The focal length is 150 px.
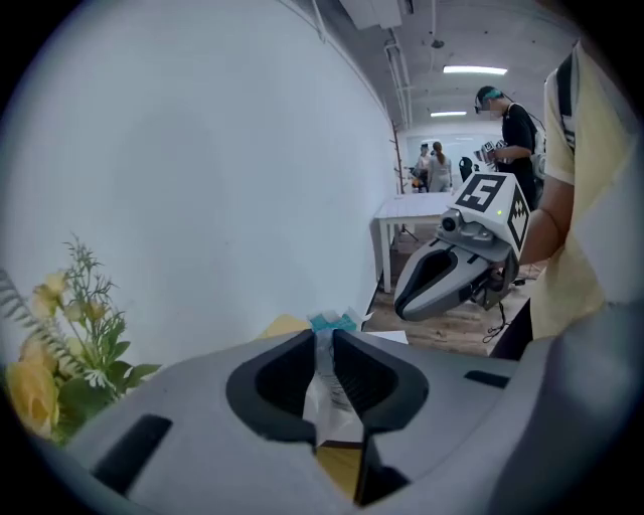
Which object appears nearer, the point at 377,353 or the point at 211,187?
the point at 377,353

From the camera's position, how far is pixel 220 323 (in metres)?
0.271

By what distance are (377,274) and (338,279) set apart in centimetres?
75.5

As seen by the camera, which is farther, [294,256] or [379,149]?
[379,149]

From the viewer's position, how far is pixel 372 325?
40.81 inches

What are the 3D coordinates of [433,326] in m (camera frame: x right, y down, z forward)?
(0.794, 0.490, 0.886)

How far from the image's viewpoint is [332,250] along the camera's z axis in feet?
2.073

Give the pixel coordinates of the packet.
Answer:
(324, 386)

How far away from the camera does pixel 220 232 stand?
0.268 metres

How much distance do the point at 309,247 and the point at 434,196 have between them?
5.396 feet

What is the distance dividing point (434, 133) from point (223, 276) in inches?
232.31

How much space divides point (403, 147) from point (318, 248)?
5.229 m

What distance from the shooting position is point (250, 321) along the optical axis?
1.085 feet

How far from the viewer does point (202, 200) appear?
0.231m

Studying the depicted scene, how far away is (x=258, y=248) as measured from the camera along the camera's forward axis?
0.344m

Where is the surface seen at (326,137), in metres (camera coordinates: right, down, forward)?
(0.021, -0.511, 0.546)

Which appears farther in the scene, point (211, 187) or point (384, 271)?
point (384, 271)

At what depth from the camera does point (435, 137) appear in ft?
10.375
